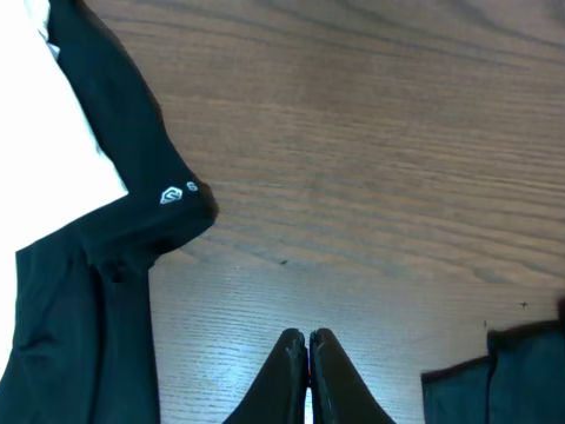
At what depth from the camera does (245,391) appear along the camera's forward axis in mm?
337

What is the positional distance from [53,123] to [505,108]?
378mm

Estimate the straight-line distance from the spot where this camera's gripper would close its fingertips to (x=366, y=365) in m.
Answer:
0.266

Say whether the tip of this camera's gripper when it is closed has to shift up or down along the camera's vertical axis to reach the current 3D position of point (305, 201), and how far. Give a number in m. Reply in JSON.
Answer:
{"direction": "up", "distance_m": 0.042}

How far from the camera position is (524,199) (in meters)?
0.322

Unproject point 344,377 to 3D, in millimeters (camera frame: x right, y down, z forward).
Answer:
(11, 29, 66)

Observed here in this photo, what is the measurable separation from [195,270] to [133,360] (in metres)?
0.092

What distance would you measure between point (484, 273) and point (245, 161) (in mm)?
231

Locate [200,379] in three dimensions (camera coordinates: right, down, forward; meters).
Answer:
(-0.071, 0.147, 0.339)

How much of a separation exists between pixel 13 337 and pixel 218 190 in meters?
0.209

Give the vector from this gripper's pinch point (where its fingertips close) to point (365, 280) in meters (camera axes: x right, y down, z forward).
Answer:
(0.067, 0.026, 0.235)

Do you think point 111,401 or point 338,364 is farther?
point 111,401

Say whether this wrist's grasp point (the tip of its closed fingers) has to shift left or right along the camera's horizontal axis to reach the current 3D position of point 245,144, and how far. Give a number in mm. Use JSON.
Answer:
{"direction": "left", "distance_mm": 37}

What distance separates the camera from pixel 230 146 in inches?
13.19

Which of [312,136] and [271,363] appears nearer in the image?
[271,363]

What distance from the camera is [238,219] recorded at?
335mm

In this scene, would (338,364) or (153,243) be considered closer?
(338,364)

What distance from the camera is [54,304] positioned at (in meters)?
0.323

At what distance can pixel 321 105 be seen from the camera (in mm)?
330

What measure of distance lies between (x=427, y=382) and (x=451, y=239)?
5.03 inches

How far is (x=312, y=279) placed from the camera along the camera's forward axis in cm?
33.3

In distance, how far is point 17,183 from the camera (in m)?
0.317

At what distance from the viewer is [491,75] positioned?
322 millimetres

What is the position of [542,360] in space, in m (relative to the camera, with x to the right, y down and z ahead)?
(0.226, 0.130, 0.315)

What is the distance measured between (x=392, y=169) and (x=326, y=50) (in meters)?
0.118
